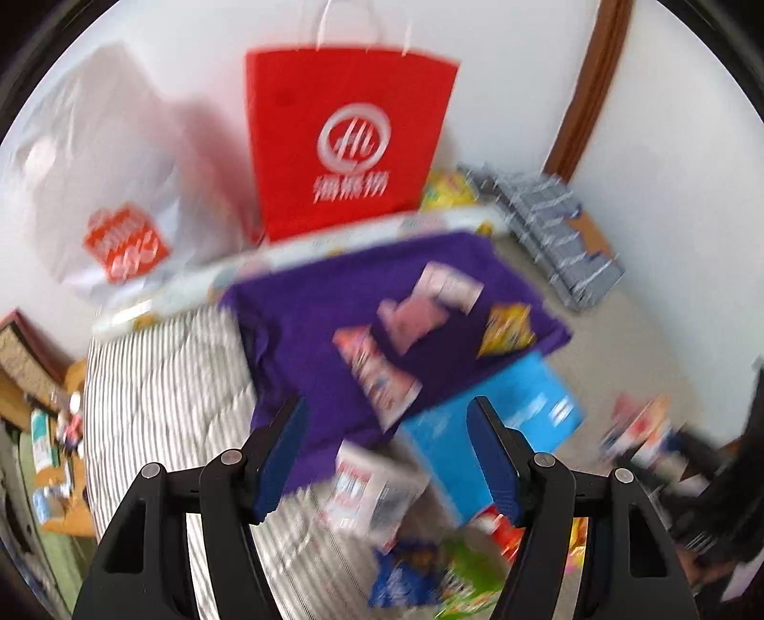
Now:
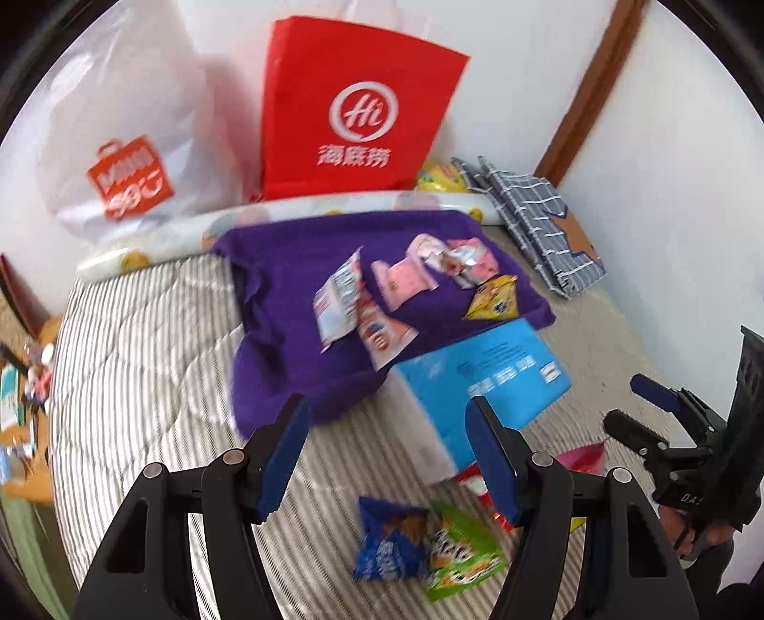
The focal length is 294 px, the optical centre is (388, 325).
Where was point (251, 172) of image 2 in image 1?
[250, 211]
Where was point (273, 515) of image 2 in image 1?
[299, 557]
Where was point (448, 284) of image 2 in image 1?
[458, 318]
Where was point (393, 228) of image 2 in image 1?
[399, 259]
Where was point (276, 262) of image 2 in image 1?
[283, 310]
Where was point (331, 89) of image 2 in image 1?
[315, 121]
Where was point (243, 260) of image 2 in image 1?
[250, 314]
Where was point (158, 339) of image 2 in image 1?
[178, 399]
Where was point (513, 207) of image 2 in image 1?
[523, 217]
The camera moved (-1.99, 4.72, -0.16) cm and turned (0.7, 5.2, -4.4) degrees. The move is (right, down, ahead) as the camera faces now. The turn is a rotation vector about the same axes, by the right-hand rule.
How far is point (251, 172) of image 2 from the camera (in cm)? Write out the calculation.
Match in image 1: (250, 211)
Lens distortion: too large to triangulate
Depth ≈ 36.7 cm
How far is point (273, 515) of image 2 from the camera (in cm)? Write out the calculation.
Match in image 1: (299, 557)
Lens distortion: too large to triangulate
Depth ≈ 16.4 cm
